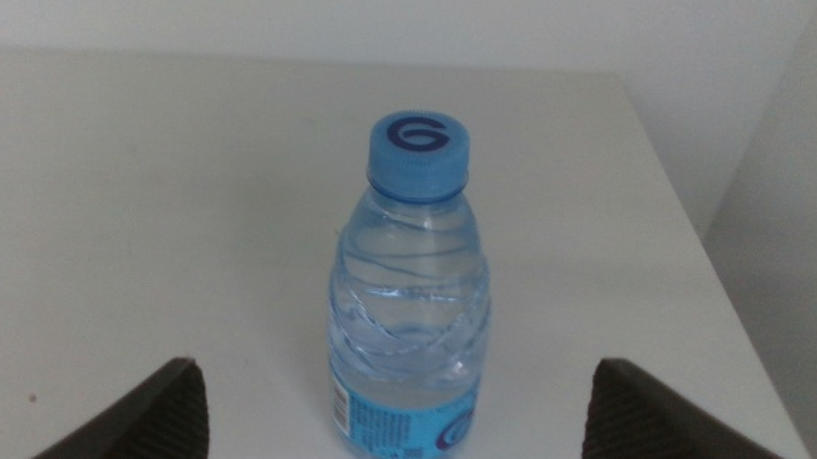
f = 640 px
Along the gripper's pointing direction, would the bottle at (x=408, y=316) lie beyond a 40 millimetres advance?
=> Yes.
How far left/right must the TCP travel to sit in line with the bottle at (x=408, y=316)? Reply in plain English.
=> Taken left-right from the claw, the bottle at (x=408, y=316) is located 7 millimetres to the right.
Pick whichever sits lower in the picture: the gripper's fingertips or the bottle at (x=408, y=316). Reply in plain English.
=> In the picture, the gripper's fingertips appear lower than the bottle at (x=408, y=316).
